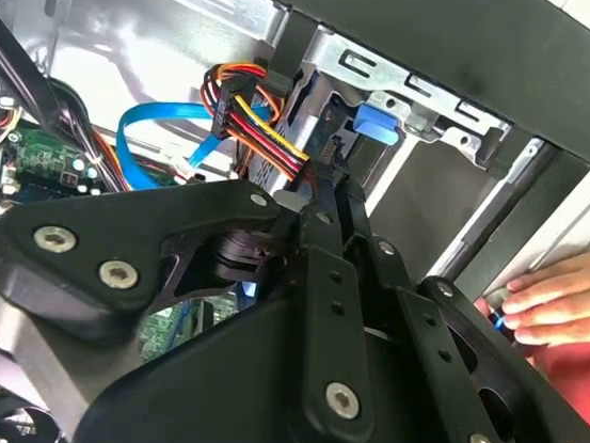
Depth estimate for the spot at x=401, y=138, please. Report lengths in centimetres. Digits only.

17.1

How far is the spot at x=464, y=76 away from the spot at x=3, y=75, in centimetres? Digits only.

17.1

How far does the spot at x=389, y=82 lie from the point of view of this shot, in centimetres? Digits only.

14.1

how far past the spot at x=52, y=262 is the spot at x=3, y=75, depth-wise
Report lengths in centimetres. Digits only.

9.7

Does the spot at x=464, y=76 fall at a range of less than 20 cm from the camera? Yes or no?

yes

Say which is more distant from the camera: the spot at x=471, y=315 or the spot at x=162, y=237.

spot at x=471, y=315

How far apart are the spot at x=389, y=82 and the spot at x=471, y=315 in real space, point to point, in centimetres? Digits only.

7.9

